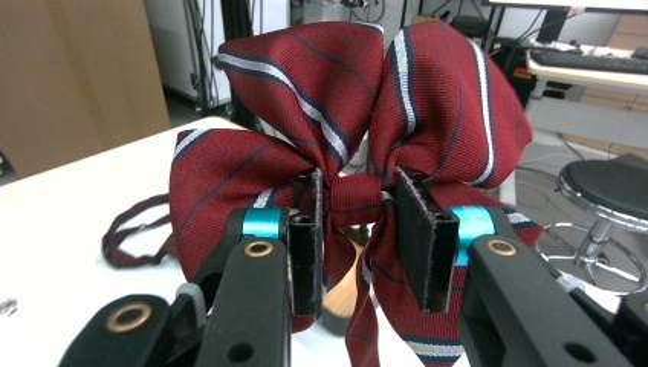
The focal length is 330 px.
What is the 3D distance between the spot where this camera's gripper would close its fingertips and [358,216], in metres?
0.016

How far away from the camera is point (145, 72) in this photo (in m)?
1.724

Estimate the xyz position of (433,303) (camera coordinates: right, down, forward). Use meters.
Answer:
(0.026, 0.029, 0.079)

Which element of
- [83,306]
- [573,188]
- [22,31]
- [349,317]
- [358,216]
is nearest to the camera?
[358,216]

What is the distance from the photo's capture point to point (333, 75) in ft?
0.316

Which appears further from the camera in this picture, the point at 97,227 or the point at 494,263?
the point at 97,227

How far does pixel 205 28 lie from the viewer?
115.4 cm

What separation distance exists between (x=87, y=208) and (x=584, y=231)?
1.609 m

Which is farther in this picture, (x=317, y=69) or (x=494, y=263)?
(x=317, y=69)

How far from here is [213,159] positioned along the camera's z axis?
0.330 feet

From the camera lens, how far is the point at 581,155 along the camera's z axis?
6.498ft

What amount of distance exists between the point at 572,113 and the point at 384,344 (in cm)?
164.6

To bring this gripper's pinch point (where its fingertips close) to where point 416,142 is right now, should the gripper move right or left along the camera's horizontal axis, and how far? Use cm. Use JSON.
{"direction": "right", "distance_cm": 1.8}

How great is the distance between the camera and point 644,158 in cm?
178.5

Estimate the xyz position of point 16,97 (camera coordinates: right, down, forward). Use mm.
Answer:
(-1272, -354, 1364)

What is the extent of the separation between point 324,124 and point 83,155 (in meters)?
1.965

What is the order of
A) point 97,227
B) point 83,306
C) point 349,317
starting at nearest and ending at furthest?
1. point 349,317
2. point 83,306
3. point 97,227

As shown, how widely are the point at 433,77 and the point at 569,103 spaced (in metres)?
1.759

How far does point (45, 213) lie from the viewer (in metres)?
0.395

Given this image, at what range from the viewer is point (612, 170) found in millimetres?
993

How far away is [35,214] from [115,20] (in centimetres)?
152.4

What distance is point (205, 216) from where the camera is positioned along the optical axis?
0.327ft

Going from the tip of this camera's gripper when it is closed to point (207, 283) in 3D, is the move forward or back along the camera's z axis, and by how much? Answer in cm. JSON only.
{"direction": "back", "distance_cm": 4.5}

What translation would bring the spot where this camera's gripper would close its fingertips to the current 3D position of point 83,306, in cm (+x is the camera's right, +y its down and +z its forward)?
(-22.4, 10.4, 18.2)

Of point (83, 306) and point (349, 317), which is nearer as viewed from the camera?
point (349, 317)

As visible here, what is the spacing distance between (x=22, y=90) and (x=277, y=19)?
4.603 feet

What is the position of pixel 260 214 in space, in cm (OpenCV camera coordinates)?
(-1.5, 0.7, 7.8)
